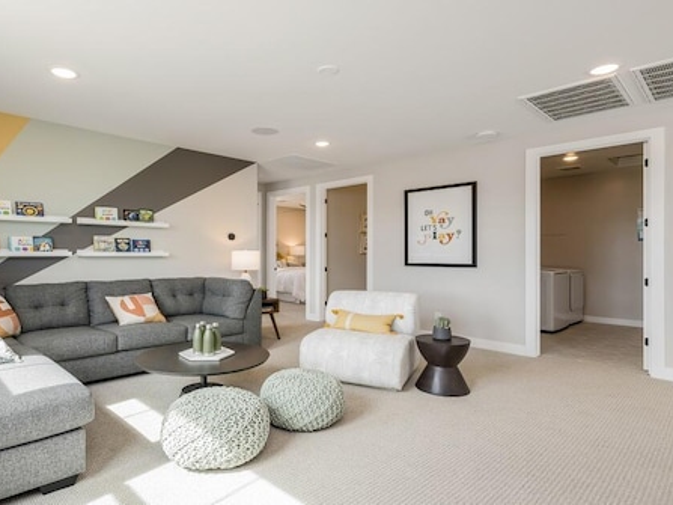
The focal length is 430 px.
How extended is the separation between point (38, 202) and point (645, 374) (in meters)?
5.78

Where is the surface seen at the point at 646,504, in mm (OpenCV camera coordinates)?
(1331, 1090, 2001)

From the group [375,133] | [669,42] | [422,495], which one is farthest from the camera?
[375,133]

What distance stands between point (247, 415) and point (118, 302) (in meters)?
2.33

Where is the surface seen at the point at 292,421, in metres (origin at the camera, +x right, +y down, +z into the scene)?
(-0.27, 1.00, 2.52)

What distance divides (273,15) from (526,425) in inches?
112

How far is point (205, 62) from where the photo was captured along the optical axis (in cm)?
278

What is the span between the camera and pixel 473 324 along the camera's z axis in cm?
521

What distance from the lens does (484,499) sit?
6.42 ft

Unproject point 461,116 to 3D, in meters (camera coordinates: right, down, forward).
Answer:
(1.13, -1.25, 4.08)

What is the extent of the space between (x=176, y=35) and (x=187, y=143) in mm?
2503

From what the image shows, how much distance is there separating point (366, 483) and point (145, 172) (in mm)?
3975

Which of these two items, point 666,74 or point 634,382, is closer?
point 666,74

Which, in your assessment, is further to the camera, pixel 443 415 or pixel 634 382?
pixel 634 382

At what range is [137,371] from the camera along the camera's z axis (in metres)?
3.59

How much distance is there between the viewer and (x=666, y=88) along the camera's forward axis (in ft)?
11.5

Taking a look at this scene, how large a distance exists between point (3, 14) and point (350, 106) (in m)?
2.47

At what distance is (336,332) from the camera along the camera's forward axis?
12.1 feet

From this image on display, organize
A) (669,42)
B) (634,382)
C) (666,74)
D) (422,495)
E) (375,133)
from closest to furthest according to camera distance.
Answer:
(422,495) < (669,42) < (666,74) < (634,382) < (375,133)

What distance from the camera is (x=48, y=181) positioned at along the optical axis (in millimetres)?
3897

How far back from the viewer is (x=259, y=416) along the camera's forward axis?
2.22 metres

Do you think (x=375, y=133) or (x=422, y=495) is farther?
(x=375, y=133)

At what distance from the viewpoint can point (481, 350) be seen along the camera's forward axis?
4.98 metres
